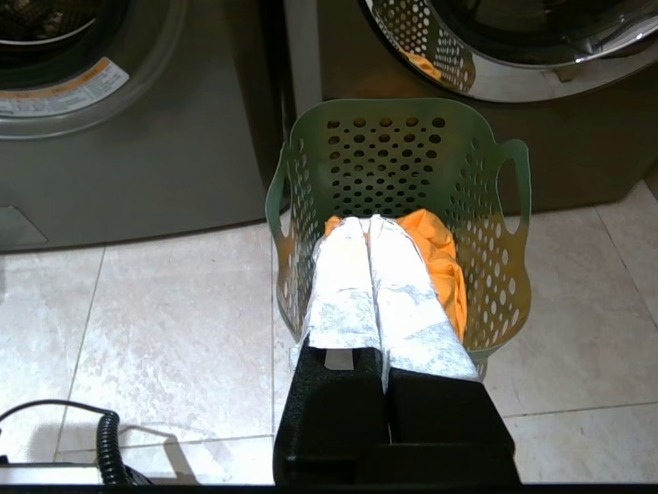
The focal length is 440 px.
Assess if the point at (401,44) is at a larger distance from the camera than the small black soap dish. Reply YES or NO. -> Small black soap dish not visible.
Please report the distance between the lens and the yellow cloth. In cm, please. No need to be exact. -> 67
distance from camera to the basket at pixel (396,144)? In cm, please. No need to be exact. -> 69
